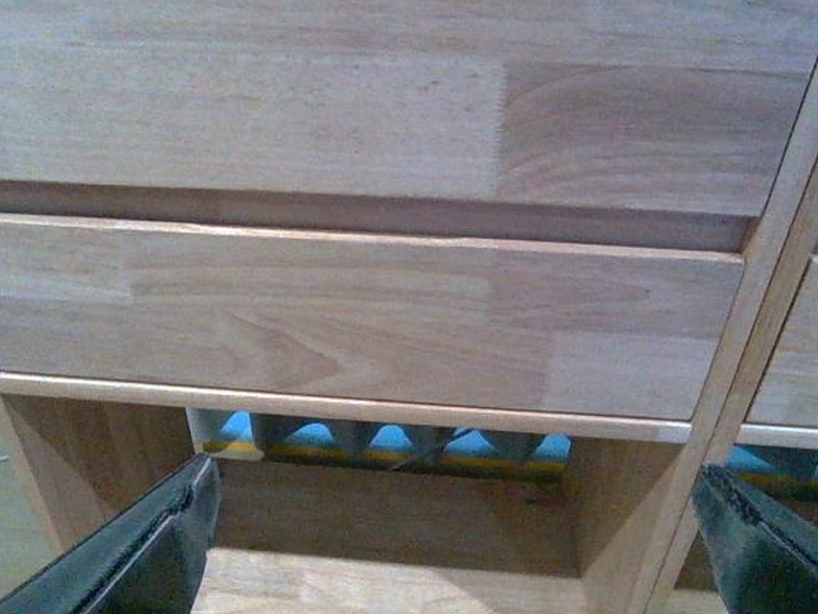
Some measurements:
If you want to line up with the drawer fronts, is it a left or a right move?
left
